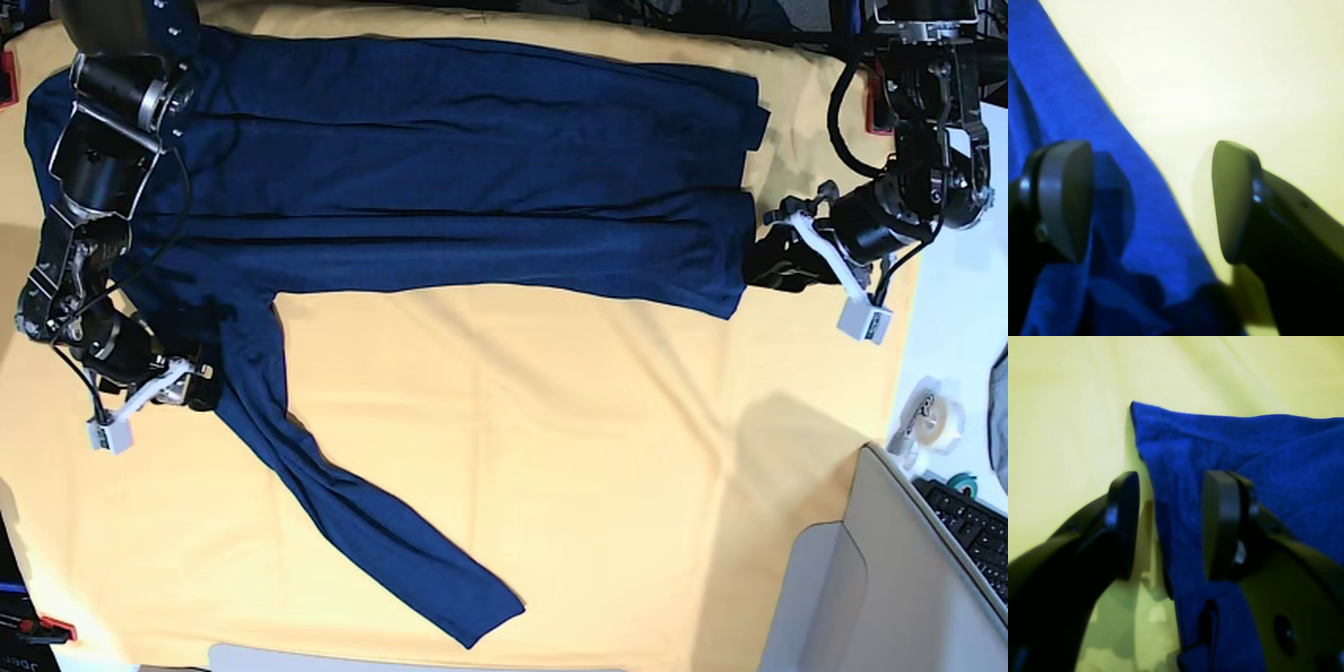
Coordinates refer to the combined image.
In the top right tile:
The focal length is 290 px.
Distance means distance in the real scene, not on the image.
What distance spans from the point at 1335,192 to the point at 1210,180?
0.046 meters

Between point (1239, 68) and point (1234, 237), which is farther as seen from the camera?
point (1239, 68)

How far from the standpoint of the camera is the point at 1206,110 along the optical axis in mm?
124

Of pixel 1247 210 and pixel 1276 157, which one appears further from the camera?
pixel 1276 157

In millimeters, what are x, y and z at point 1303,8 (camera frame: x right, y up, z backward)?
(51, 64, -119)

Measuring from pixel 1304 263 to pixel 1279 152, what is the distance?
0.058 m

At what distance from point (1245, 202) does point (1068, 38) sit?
0.125 metres

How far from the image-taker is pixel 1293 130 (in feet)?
0.375

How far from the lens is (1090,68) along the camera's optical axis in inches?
5.59

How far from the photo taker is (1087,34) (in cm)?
14.5

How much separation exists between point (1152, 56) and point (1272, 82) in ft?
0.180

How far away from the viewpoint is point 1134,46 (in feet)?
0.450

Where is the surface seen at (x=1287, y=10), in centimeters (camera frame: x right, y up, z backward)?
(4.5, 6.4, -12.1)

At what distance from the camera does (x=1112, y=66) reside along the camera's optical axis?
0.139m

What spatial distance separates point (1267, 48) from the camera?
0.121m

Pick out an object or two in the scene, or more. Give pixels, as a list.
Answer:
- sleeve fabric (1061,129)

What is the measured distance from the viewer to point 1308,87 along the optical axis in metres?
0.115
